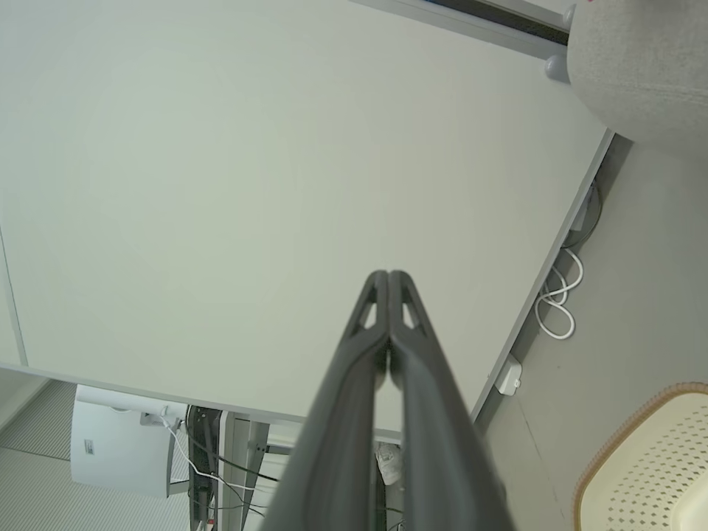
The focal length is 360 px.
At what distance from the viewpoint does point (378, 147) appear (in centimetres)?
67.7

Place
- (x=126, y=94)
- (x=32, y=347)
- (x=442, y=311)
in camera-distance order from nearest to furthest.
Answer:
(x=126, y=94)
(x=442, y=311)
(x=32, y=347)

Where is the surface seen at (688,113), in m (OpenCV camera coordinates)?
(0.219, -0.100, 0.209)

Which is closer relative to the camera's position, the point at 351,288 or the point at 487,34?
the point at 487,34

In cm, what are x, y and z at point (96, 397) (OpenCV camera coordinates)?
(-73.3, 37.8, 108.7)

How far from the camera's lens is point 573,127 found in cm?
63.5

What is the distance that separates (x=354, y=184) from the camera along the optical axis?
27.99 inches

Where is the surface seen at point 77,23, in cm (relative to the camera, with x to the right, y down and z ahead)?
(-46.0, -40.3, 62.0)

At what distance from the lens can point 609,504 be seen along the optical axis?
43.7 cm

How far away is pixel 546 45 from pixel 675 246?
1.319 feet

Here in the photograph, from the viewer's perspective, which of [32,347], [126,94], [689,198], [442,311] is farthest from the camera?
[32,347]

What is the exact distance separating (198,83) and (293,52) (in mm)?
177

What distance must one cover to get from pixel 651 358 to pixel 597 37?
506 millimetres

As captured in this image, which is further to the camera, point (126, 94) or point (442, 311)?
point (442, 311)

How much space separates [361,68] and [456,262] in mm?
424

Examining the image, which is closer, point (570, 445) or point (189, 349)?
point (570, 445)

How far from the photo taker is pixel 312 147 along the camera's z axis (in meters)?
0.69

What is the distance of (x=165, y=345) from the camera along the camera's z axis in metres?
0.92

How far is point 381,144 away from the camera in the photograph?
0.68 meters

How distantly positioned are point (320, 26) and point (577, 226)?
648 mm

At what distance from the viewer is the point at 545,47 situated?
583mm

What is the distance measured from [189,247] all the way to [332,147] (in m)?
0.37

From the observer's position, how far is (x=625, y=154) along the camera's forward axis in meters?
0.67
